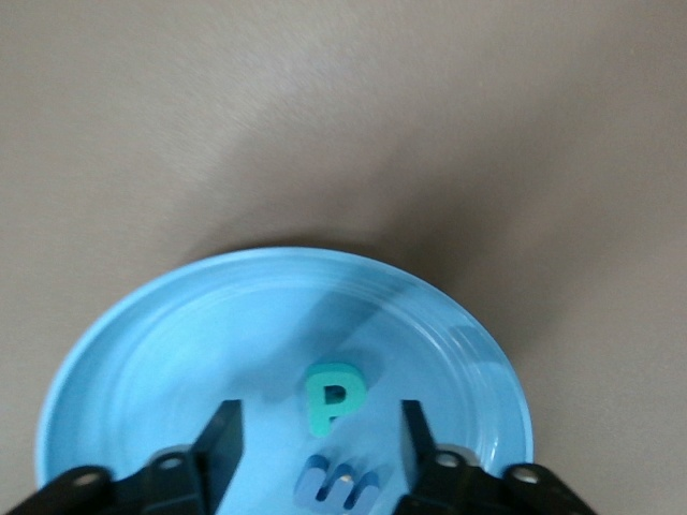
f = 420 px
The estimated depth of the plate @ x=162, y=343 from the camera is 165 mm.
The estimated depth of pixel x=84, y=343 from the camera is 142 mm.
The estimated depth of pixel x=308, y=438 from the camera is 183 mm.
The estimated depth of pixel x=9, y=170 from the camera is 155 mm.
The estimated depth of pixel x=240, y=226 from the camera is 166 mm.
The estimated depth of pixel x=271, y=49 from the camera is 151 mm.
